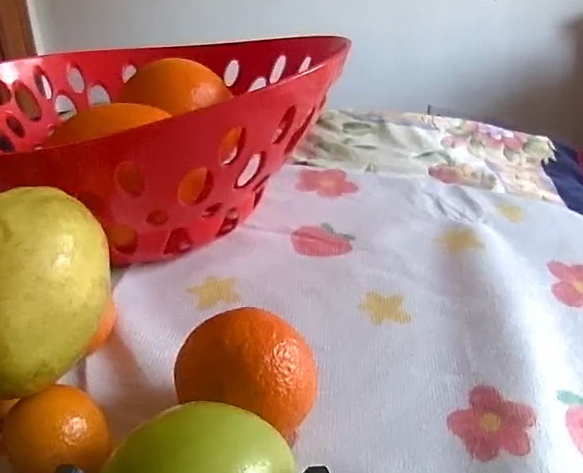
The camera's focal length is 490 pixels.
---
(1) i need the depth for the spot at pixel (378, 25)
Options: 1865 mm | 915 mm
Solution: 1865 mm
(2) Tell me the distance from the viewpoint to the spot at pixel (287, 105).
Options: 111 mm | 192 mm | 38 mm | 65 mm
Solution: 192 mm
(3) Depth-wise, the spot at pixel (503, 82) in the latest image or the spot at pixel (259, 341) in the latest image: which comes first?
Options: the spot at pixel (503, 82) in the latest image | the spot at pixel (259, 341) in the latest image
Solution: the spot at pixel (259, 341) in the latest image
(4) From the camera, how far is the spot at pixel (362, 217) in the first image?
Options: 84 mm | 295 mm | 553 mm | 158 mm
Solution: 295 mm
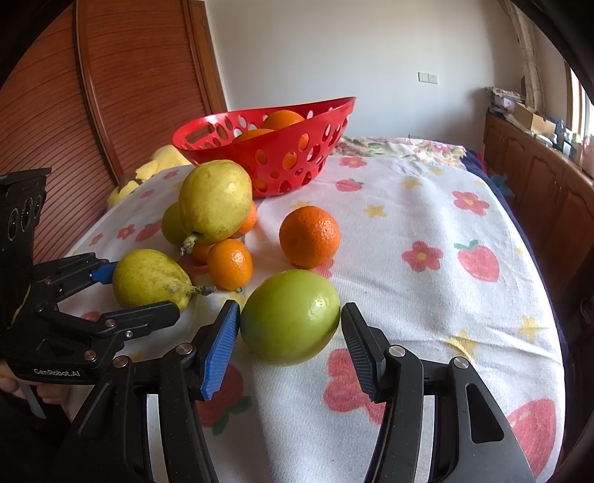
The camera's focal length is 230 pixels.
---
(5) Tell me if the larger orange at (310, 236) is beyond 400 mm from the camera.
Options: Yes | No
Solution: No
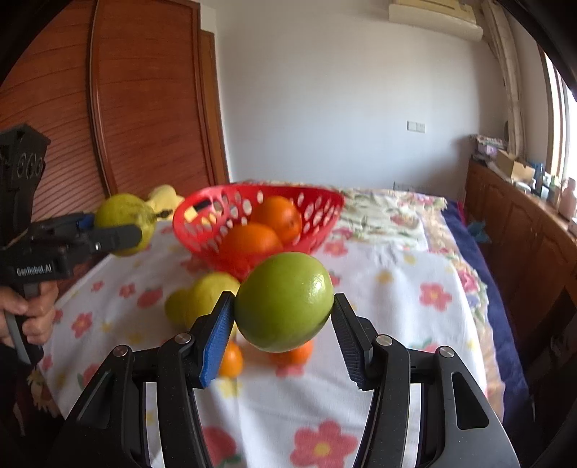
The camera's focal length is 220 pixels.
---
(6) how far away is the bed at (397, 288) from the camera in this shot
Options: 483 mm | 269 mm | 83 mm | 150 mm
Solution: 269 mm
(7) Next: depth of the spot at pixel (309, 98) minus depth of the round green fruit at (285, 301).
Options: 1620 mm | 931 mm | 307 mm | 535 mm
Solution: 1620 mm
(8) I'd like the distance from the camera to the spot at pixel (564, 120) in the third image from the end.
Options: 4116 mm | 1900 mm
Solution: 1900 mm
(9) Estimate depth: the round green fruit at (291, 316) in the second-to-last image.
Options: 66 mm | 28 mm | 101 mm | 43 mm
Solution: 101 mm
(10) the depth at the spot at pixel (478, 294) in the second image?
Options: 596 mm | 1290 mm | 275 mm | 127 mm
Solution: 127 mm
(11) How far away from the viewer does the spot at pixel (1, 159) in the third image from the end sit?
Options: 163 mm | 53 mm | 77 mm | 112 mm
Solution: 163 mm
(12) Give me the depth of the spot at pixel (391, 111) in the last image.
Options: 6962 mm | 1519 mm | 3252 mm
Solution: 1519 mm
